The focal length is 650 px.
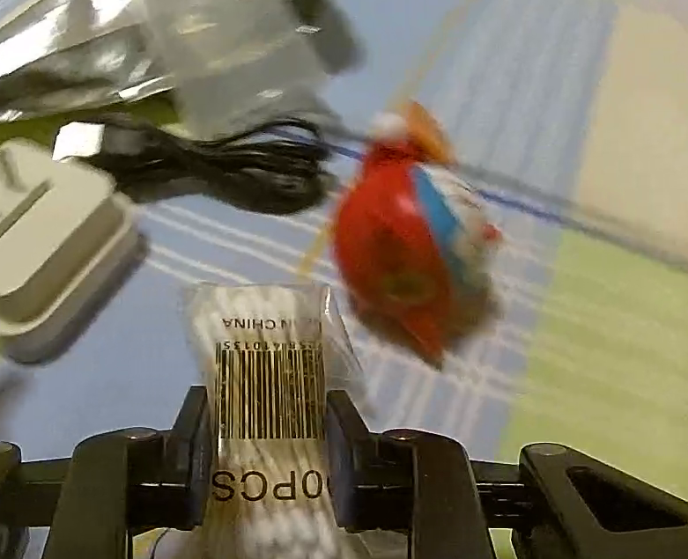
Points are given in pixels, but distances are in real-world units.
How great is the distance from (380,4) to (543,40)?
80 mm

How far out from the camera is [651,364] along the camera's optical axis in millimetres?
191

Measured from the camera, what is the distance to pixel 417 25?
11.46 inches

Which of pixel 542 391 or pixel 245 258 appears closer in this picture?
pixel 542 391

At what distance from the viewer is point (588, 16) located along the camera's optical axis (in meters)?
0.304

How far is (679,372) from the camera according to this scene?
18.9cm

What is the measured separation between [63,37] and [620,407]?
236 millimetres

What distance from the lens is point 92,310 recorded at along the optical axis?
0.195 meters

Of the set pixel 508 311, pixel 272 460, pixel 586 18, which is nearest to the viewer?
pixel 272 460

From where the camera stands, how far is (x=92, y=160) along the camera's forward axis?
0.694 feet

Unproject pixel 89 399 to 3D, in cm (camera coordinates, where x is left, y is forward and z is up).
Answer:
(7.2, 17.7, -3.5)

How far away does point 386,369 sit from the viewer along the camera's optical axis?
18.8 centimetres

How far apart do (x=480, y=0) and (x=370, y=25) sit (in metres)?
0.064

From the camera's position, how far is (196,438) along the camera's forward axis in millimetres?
104

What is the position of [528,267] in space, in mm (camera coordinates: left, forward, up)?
(-61, 212, 4)

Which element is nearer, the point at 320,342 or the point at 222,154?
the point at 320,342

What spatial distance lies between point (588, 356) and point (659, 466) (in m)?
0.041
